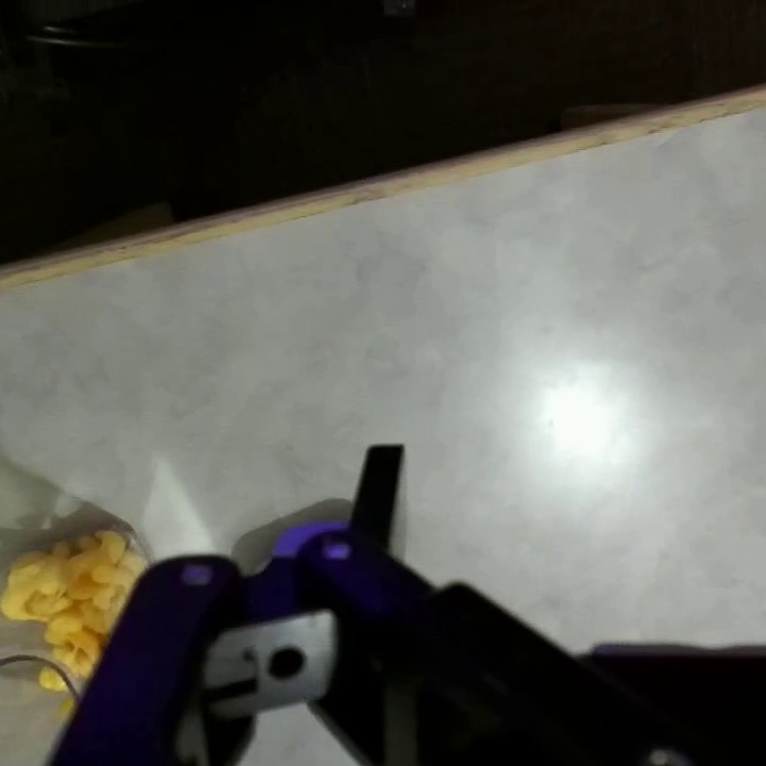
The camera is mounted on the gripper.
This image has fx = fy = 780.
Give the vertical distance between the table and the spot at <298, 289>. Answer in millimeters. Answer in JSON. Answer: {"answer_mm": 0}
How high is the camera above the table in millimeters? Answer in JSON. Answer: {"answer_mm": 514}
